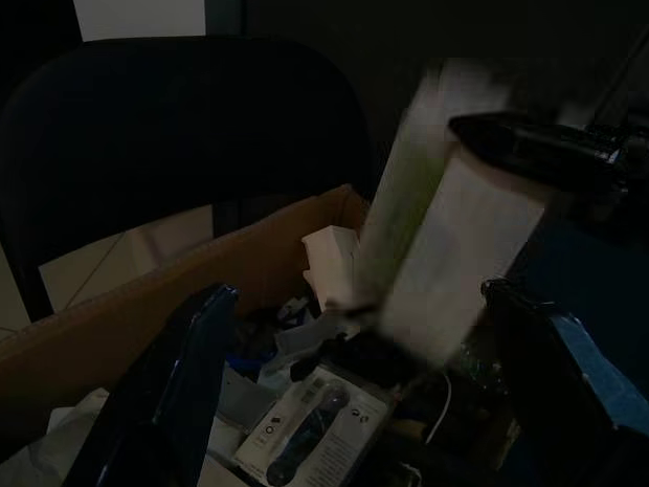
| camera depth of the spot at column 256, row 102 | 48.0 cm |
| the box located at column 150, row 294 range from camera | 37.6 cm |
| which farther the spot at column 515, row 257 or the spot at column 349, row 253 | the spot at column 349, row 253 |
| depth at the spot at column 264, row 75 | 48.2 cm |
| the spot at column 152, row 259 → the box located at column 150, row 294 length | 33.6 cm |
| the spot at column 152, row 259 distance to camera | 68.8 cm |
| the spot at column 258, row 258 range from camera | 46.1 cm |
